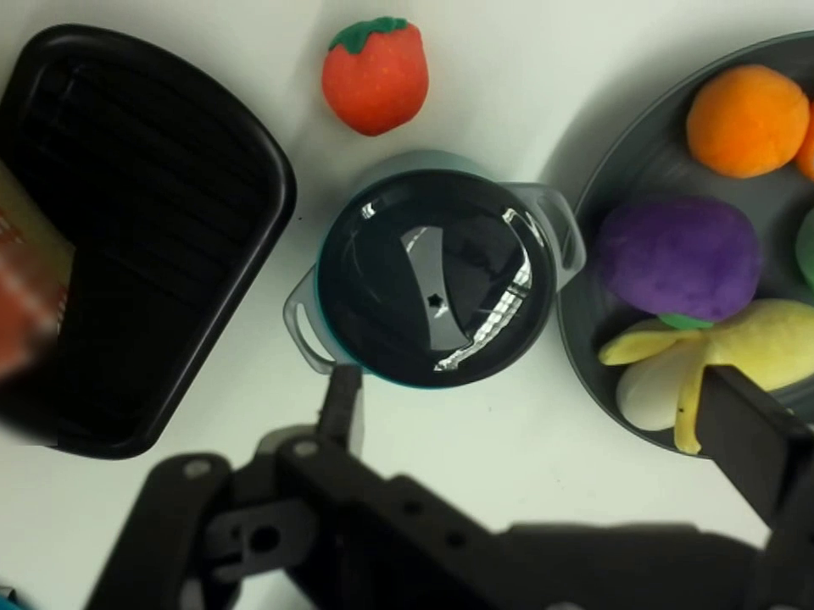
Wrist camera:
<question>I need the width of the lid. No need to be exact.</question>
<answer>Around 11 cm</answer>
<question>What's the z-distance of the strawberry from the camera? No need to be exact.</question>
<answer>Around 30 cm</answer>
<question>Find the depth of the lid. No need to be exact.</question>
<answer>Around 29 cm</answer>
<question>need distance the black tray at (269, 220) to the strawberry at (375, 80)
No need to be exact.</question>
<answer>Around 10 cm</answer>
